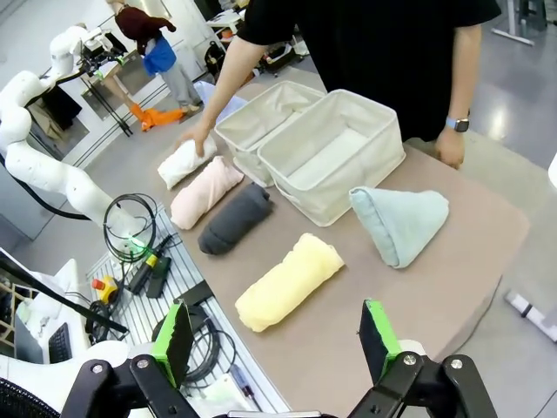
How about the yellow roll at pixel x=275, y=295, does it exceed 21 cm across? no
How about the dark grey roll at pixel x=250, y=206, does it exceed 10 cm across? no
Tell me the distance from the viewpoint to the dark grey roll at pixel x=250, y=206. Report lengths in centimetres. 75.1 cm
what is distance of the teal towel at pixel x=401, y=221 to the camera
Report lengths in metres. 0.502 m
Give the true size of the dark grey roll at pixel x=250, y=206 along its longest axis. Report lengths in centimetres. 21.5 cm
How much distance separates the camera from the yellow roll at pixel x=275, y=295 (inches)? 22.6 in
